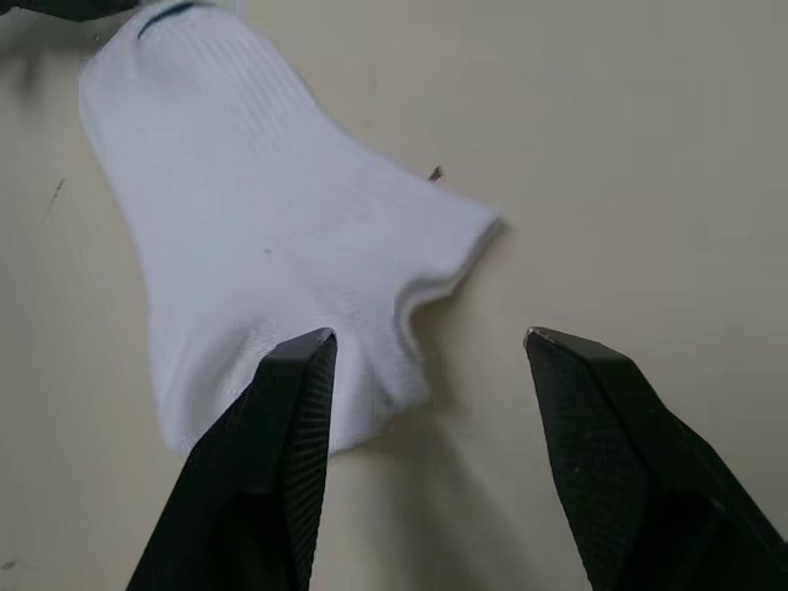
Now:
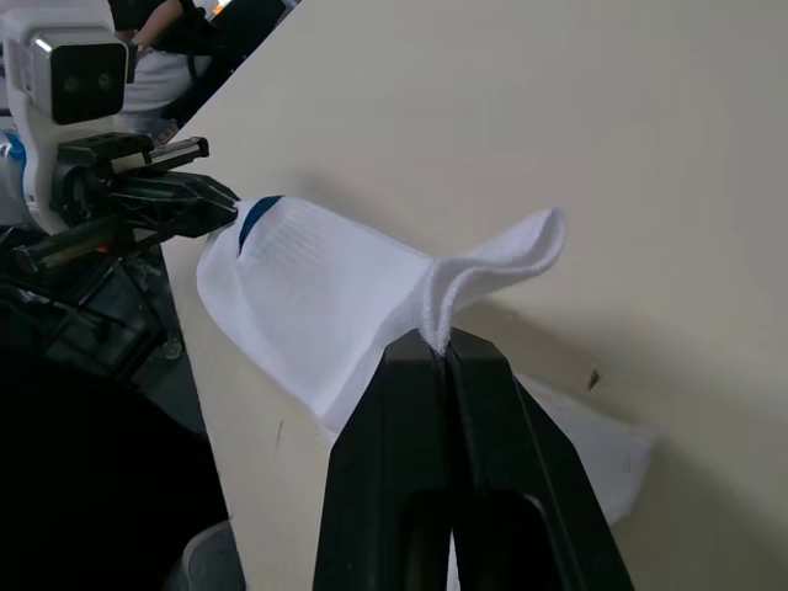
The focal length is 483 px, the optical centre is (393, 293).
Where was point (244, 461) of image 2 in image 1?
[4, 218]
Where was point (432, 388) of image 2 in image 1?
on the gripper
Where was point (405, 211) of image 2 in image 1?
out of view
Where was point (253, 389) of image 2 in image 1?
[36, 137]
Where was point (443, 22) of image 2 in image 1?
out of view
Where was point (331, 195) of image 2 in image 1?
out of view
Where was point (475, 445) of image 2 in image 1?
on the gripper
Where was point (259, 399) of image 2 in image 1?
[42, 149]
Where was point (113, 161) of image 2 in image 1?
out of view
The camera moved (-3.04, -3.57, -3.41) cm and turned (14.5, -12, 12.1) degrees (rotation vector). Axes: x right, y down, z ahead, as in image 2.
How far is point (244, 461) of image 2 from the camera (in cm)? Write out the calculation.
Same point in image 1: (4, 218)
Lens distortion: small
With the camera's turn undone = (4, 218) rotated by (-14.5, 12, -12.1) degrees = (151, 406)
Disparity in x = 151 - 244 = -93 px
Pixels from centre = 151 - 393 = -242 px
Depth = (focal length * move right - pixels from centre * move ahead) / disparity = (483 * (-3.04) - (-242) * (-3.41)) / (-93) = (-1468.32 - 825.22) / (-93) = -2293.54 / (-93) = 24.7 cm
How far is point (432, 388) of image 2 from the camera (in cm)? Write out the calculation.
Same point in image 1: it moves with the camera, so can't triangulate
Estimated depth: about 6.9 cm
